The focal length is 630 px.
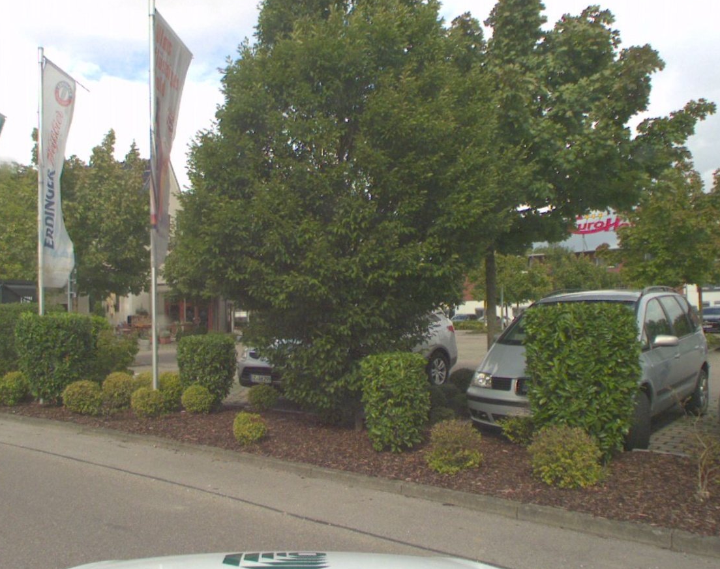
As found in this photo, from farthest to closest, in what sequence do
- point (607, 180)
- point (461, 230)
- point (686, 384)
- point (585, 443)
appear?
point (607, 180) > point (686, 384) > point (461, 230) > point (585, 443)

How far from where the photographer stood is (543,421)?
6068 millimetres

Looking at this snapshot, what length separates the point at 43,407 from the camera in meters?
9.59

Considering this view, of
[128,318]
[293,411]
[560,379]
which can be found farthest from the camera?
[128,318]

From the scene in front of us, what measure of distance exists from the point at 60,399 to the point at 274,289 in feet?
18.2

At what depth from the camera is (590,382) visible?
6012 millimetres

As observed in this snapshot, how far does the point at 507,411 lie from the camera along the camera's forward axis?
7008mm

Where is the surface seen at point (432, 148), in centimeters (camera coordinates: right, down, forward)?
(64, -129, 637)

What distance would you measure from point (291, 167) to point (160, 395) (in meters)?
4.22

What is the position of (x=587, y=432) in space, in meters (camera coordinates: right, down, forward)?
(1.95, 1.31, 5.93)

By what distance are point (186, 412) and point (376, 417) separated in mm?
4507

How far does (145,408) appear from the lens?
850cm

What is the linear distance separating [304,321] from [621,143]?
5.14 m

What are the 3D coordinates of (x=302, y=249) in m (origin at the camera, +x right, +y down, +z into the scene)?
(-0.60, -0.33, 6.11)

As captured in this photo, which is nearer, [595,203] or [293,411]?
[293,411]

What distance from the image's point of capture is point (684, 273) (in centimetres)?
1947

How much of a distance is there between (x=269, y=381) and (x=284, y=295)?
4.04 meters

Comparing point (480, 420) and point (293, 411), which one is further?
point (293, 411)

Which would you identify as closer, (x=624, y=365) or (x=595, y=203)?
(x=624, y=365)

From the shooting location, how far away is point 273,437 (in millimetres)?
7059

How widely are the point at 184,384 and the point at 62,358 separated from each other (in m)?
2.10

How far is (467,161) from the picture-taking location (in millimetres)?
6709

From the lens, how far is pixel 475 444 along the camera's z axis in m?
5.91
